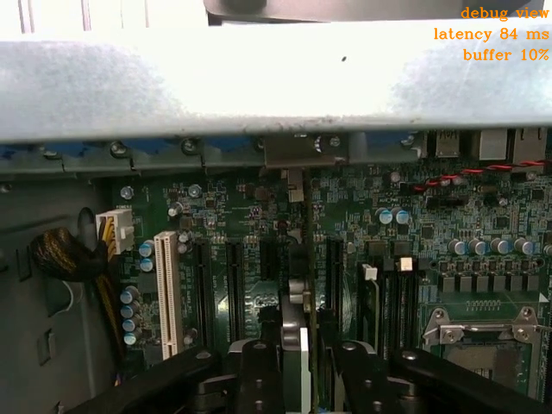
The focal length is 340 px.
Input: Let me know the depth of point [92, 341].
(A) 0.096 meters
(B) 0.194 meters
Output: B
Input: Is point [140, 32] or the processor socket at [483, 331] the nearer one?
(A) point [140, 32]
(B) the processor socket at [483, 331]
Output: A
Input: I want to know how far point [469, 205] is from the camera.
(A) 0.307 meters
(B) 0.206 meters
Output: B
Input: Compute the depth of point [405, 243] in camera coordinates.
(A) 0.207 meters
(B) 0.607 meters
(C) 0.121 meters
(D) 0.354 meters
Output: A
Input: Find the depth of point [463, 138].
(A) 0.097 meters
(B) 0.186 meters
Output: B
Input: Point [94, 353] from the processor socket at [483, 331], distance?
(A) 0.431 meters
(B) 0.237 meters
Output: B
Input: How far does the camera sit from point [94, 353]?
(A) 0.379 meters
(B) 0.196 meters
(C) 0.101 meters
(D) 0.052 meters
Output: B
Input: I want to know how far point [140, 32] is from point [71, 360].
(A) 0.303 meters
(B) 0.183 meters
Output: B
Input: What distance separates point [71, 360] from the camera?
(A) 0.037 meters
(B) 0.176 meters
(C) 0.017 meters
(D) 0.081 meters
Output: B
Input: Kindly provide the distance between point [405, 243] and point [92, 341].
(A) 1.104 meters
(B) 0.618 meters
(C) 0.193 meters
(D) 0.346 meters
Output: C
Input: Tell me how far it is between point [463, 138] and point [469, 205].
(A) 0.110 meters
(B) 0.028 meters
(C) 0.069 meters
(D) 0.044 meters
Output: D
